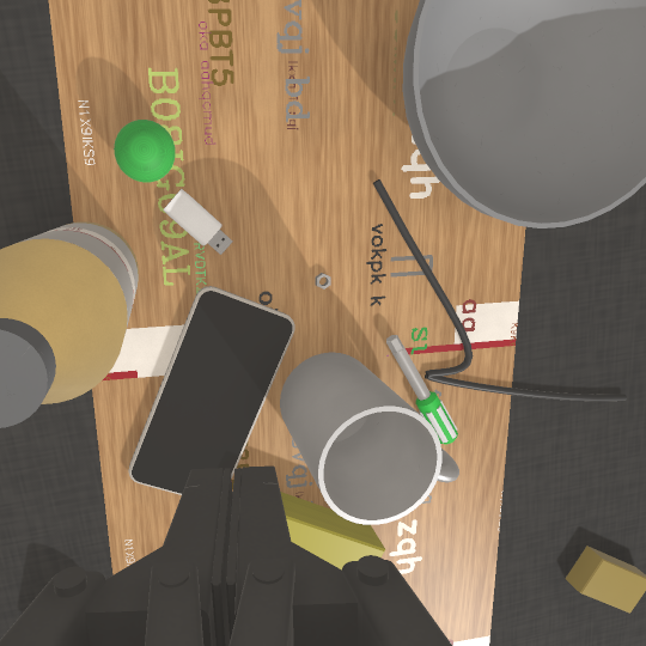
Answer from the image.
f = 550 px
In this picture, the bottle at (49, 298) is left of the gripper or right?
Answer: Left.
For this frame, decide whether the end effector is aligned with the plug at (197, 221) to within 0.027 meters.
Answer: Nope.
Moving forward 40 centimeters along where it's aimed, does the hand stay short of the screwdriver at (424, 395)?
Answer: Nope.
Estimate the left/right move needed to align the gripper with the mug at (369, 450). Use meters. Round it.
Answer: Right: 0.08 meters.
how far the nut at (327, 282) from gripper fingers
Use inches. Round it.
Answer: 11 inches.
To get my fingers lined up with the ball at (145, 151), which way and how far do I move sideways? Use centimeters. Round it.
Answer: Left: 6 centimeters.
